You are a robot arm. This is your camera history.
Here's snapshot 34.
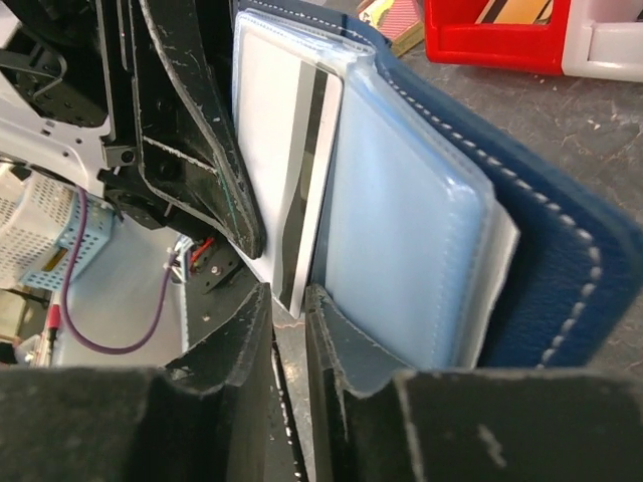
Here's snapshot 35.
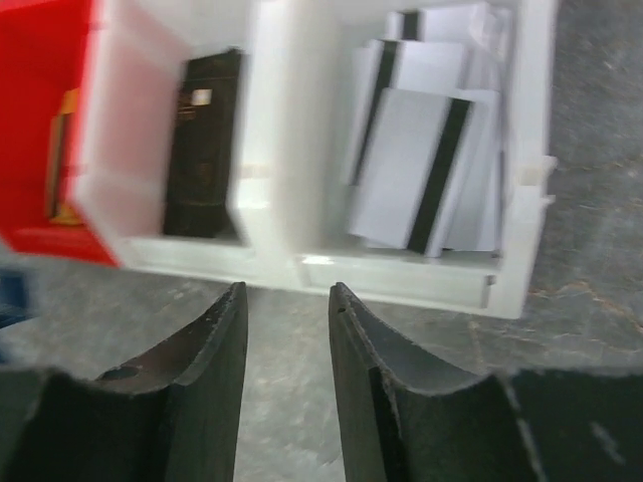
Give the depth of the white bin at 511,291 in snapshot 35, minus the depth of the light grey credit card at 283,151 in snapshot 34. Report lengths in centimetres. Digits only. 5.0
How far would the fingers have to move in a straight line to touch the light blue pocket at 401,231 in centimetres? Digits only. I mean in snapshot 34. 6.0
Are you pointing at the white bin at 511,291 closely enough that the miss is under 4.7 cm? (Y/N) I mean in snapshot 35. N.
